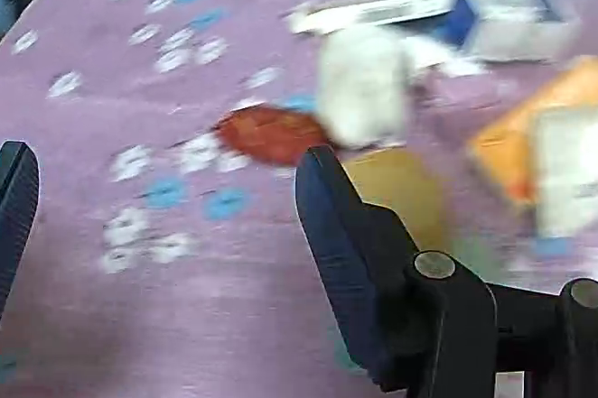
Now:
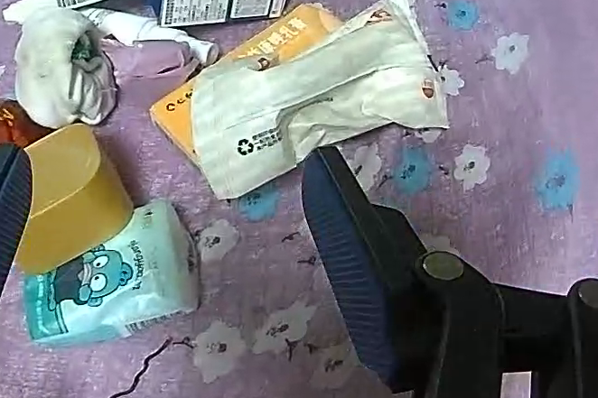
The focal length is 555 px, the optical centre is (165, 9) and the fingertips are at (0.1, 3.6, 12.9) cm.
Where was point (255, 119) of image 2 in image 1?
[596, 168]
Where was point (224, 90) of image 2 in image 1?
[572, 137]
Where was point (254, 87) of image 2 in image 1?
out of view
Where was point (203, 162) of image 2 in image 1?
[539, 202]
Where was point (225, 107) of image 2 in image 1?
[572, 153]
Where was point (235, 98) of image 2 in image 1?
[581, 146]
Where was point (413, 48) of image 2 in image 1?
out of view
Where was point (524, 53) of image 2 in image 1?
out of view
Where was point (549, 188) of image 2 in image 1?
out of view
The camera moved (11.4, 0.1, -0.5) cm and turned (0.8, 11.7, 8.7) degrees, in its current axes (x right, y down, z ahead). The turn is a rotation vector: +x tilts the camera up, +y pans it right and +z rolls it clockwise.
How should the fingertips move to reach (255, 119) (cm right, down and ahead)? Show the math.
Same point in image 1: (596, 168)
Lens distortion: too large to triangulate
Depth ≈ 20.7 cm
Right of the camera = (x - centre x) × depth / focal length = (255 - 165) × 20.7 / 555 = 3.4 cm
Down from the camera = (y - centre y) × depth / focal length = (119 - 9) × 20.7 / 555 = 4.1 cm
From the fingertips = (right, down, depth) - fingertips = (3.4, 4.1, 20.7) - (0.1, 3.6, 12.9) = (3.3, 0.5, 7.8) cm
Between the fingers? no
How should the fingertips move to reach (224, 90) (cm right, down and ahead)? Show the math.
Same point in image 1: (572, 137)
Lens distortion: too large to triangulate
Depth ≈ 21.8 cm
Right of the camera = (x - centre x) × depth / focal length = (224 - 165) × 21.8 / 555 = 2.3 cm
Down from the camera = (y - centre y) × depth / focal length = (90 - 9) × 21.8 / 555 = 3.2 cm
From the fingertips = (right, down, depth) - fingertips = (2.3, 3.2, 21.8) - (0.1, 3.6, 12.9) = (2.2, -0.4, 8.9) cm
Between the fingers? no
